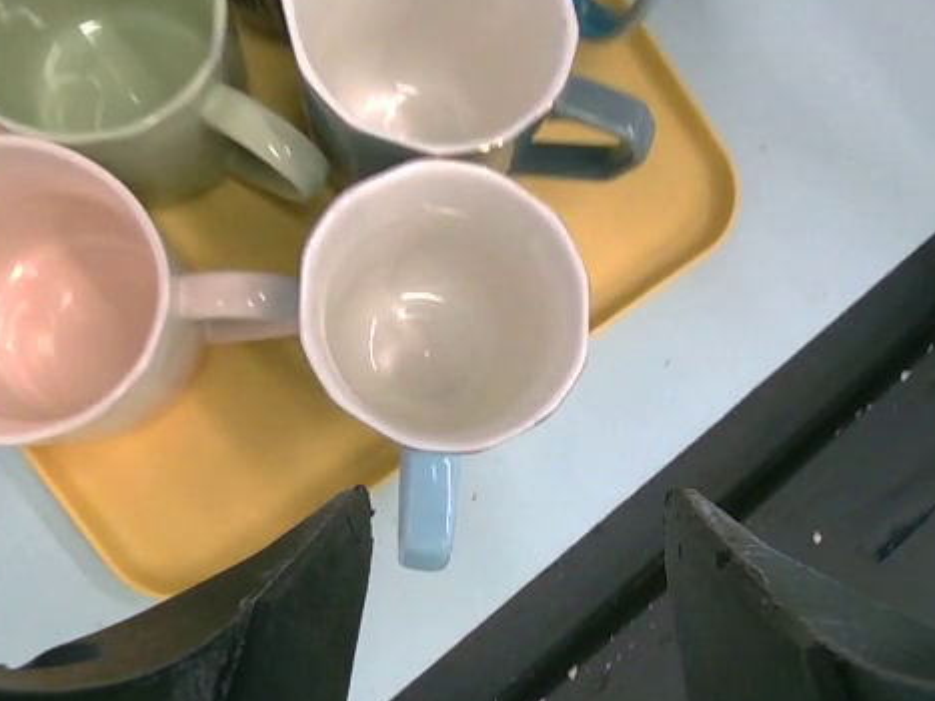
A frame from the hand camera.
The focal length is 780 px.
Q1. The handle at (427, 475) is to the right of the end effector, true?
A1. No

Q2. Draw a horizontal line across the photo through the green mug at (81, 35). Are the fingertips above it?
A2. No.

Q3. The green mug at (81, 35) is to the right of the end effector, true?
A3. No

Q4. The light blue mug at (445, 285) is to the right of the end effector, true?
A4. No

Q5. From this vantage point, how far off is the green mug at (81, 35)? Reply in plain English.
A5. Maybe 11.6 inches.

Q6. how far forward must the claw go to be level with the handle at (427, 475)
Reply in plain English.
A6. 1.9 inches forward.

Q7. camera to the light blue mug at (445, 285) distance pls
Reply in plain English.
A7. I'd estimate 11.0 inches.

